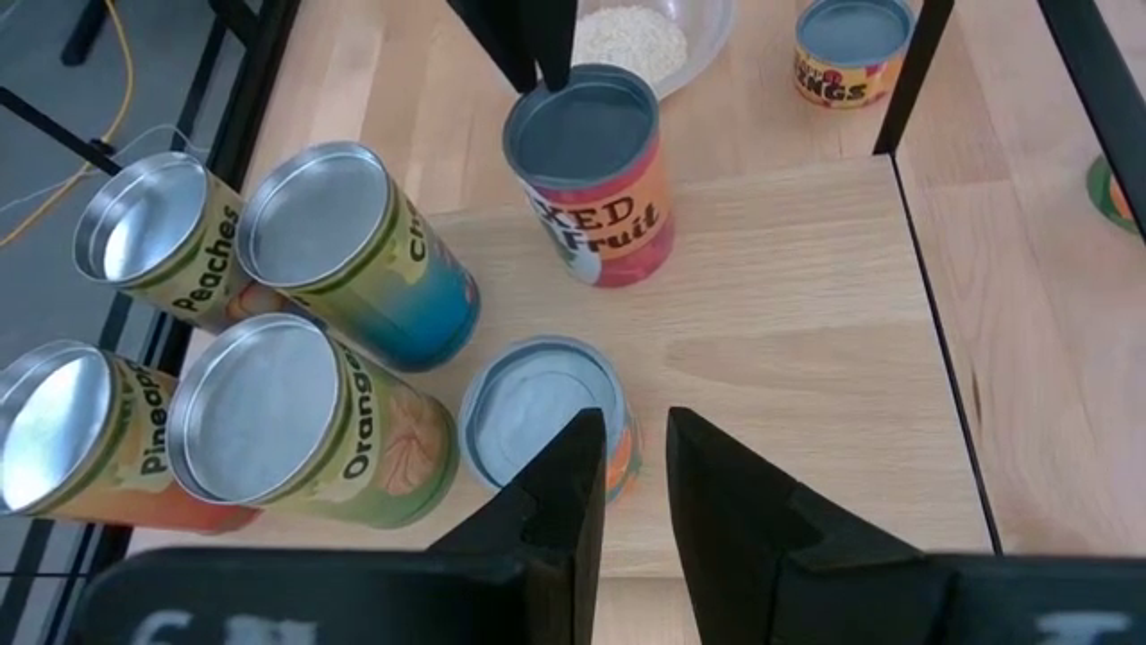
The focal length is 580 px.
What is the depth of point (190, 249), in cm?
24.7
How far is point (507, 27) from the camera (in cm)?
22.4
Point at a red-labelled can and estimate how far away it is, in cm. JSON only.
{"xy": [591, 171], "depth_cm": 23.1}
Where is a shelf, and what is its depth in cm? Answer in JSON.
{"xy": [786, 341], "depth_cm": 26.5}
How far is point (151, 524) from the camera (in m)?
0.252
